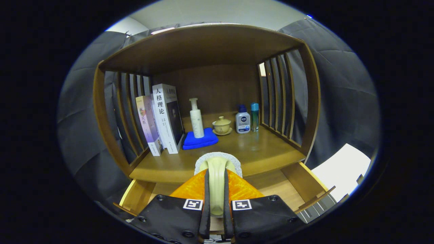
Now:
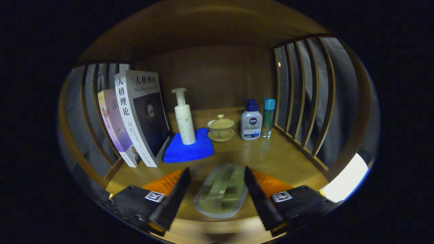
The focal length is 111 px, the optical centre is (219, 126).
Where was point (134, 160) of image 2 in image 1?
[159, 149]
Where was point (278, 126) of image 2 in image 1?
[264, 124]
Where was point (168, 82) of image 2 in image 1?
[181, 93]
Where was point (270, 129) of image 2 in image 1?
[257, 126]
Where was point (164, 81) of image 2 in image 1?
[179, 93]
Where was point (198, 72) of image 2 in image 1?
[203, 86]
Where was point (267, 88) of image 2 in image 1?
[253, 95]
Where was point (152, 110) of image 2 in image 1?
[174, 113]
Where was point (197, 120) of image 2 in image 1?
[204, 122]
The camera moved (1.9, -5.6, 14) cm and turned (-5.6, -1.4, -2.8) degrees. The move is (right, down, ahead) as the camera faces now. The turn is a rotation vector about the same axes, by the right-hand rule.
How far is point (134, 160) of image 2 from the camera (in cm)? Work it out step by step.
Same point in image 1: (159, 149)
Lens distortion: too large to triangulate
Estimated depth: about 22.3 cm
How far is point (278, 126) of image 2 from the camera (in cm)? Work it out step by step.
Same point in image 1: (264, 124)
Lens distortion: too large to triangulate
Estimated depth: about 38.1 cm
